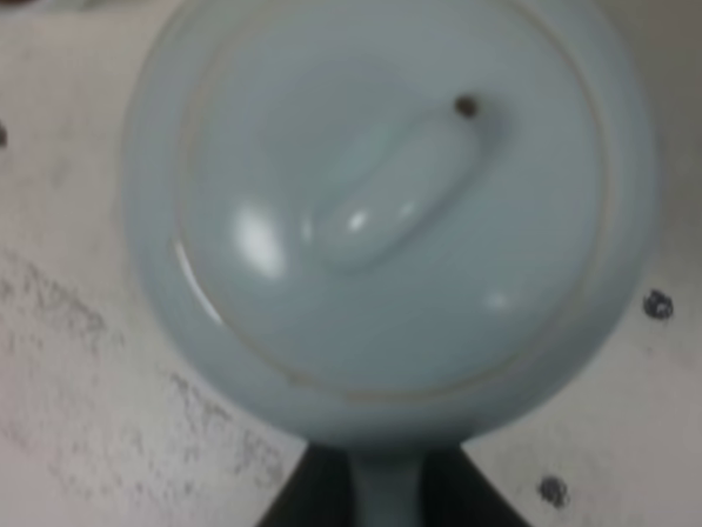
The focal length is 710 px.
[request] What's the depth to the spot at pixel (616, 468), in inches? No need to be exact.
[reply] 10 in.
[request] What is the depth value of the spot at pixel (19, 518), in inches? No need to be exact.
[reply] 11 in.
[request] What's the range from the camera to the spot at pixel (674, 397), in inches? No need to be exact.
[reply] 10 in.
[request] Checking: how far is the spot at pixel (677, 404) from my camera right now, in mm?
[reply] 249 mm.
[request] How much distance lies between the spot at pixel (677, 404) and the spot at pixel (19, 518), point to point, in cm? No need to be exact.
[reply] 25 cm.
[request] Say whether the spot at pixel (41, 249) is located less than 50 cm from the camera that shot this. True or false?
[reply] True.
